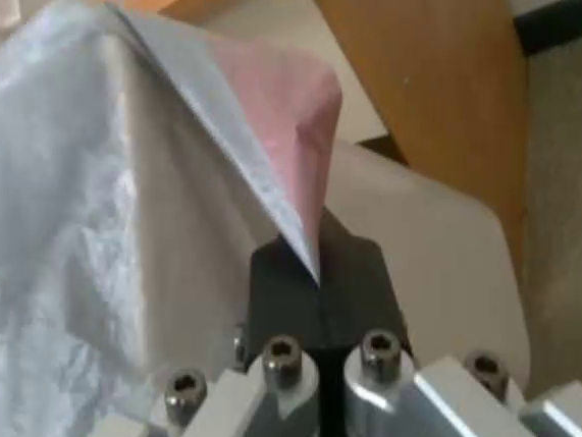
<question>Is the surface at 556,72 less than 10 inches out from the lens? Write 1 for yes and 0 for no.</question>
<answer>0</answer>
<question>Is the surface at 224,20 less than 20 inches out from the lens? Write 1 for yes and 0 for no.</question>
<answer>1</answer>
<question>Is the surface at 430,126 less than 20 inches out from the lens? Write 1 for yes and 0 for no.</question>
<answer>1</answer>
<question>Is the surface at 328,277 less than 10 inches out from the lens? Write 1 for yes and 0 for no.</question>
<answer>1</answer>
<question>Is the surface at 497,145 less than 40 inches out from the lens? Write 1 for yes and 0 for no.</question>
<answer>1</answer>
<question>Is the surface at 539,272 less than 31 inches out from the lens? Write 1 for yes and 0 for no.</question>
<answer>1</answer>
